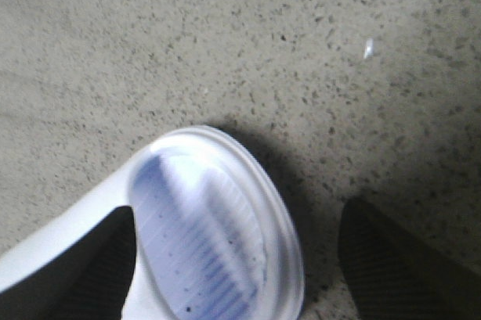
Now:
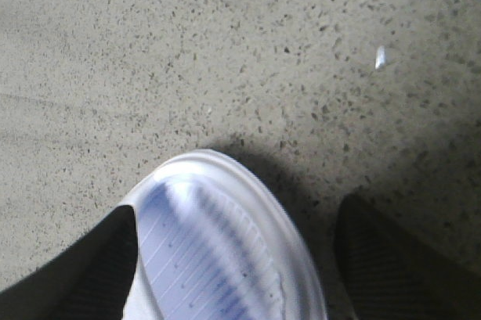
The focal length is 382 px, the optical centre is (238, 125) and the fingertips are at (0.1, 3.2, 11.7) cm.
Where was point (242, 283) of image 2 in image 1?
[228, 250]
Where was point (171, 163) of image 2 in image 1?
[167, 137]
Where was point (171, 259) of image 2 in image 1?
[161, 228]
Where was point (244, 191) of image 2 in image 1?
[236, 165]
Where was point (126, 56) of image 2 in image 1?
[127, 36]
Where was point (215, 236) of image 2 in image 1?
[204, 206]
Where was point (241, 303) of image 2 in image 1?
[226, 268]
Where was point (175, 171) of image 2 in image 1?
[170, 144]
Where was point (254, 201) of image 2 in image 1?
[246, 175]
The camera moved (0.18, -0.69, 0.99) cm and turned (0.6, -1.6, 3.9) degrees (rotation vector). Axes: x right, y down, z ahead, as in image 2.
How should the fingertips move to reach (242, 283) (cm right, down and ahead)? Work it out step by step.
In image 1: (228, 250)
Lens distortion: small
With the camera's turn undone = (228, 250) rotated by (-0.6, 1.6, -3.9) degrees = (247, 254)
Parallax in y = 254 - 283 = -29 px
Pixels from centre = 254 - 125 = 129 px
Depth = (focal length * move down - pixels from centre * move ahead) / parallax = (382 * (-0.69) - 129 * 0.99) / (-29) = (-263.58 - 127.71) / (-29) = -391.29 / (-29) = 13.5 cm
Right of the camera = (x - centre x) * depth / focal length = (242 - 238) * 13.5 / 382 = 0.1 cm
Down from the camera = (y - centre y) * depth / focal length = (283 - 125) * 13.5 / 382 = 5.6 cm
Offset = (right, down, depth) - fingertips = (0.1, 5.6, 13.5) - (0.1, 3.2, 11.7) = (0.0, 2.4, 1.8) cm
Between the fingers? no
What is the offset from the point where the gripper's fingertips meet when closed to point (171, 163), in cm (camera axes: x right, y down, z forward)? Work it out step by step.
In image 1: (167, 137)
Lens distortion: small
With the camera's turn undone = (167, 137) rotated by (-0.6, 1.6, -3.9) degrees = (179, 145)
Parallax in y = 145 - 163 = -18 px
Pixels from centre = 145 - 125 = 20 px
Depth = (focal length * move down - pixels from centre * move ahead) / parallax = (382 * (-0.69) - 20 * 0.99) / (-18) = (-263.58 - 19.8) / (-18) = -283.38 / (-18) = 15.7 cm
Right of the camera = (x - centre x) * depth / focal length = (171 - 238) * 15.7 / 382 = -2.8 cm
Down from the camera = (y - centre y) * depth / focal length = (163 - 125) * 15.7 / 382 = 1.6 cm
Offset = (right, down, depth) - fingertips = (-2.8, 1.6, 15.7) - (0.1, 3.2, 11.7) = (-2.9, -1.6, 4.0) cm
Between the fingers? no
